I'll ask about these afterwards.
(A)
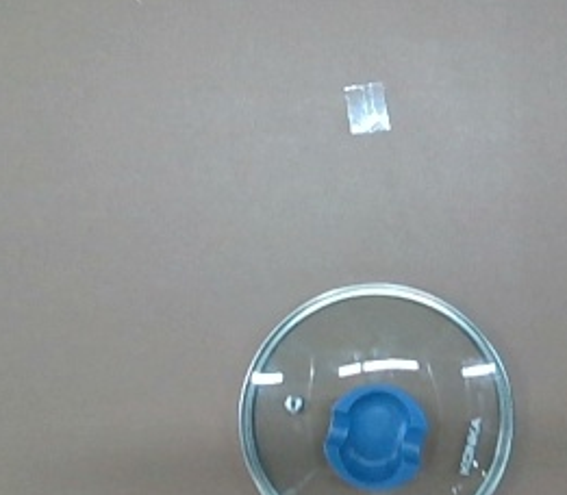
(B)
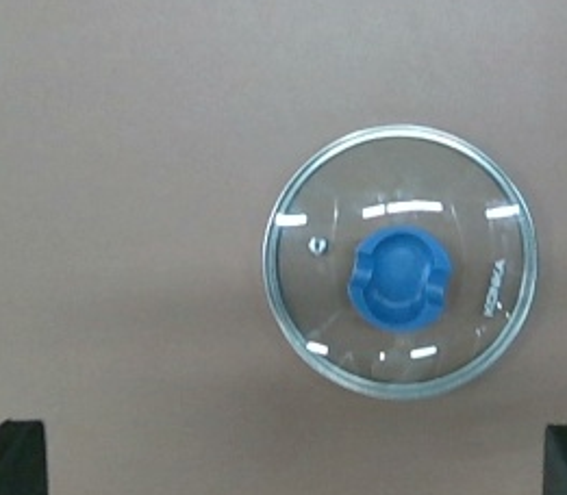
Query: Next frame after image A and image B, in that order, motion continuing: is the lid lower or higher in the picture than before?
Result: higher
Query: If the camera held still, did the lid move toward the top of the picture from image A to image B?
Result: yes
